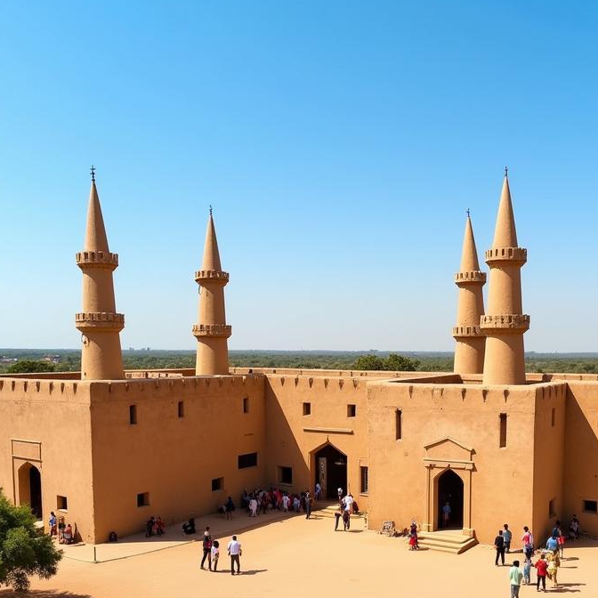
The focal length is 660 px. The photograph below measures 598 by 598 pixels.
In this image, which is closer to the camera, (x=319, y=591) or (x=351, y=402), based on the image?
(x=319, y=591)

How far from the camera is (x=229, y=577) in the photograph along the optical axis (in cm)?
1899

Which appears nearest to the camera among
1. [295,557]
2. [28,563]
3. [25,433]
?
[28,563]

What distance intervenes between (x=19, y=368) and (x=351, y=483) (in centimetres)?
3136

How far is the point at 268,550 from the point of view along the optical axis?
2168cm

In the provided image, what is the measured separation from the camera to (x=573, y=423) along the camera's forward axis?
23.2 metres

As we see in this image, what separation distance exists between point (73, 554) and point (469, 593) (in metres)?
12.7

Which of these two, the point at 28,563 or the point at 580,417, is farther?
the point at 580,417

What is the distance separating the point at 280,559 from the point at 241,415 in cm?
893

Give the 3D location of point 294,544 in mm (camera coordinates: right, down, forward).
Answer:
(-127, 8497, 22403)

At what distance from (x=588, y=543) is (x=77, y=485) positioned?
1777 cm

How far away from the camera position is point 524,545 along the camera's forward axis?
65.4ft

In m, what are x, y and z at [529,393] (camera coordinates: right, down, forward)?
(7.56, 3.13, 21.01)

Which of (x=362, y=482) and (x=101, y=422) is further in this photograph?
(x=362, y=482)

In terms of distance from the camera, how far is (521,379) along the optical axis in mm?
23999

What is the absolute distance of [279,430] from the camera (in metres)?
29.6

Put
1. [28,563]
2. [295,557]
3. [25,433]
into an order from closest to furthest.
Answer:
1. [28,563]
2. [295,557]
3. [25,433]

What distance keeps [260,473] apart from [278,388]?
4.01 m

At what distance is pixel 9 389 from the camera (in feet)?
83.9

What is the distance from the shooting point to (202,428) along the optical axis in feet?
87.4

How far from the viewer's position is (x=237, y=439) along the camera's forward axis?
28.4 metres

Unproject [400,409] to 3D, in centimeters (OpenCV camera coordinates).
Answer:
(373, 408, 2366)

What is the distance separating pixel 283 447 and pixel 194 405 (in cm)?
523
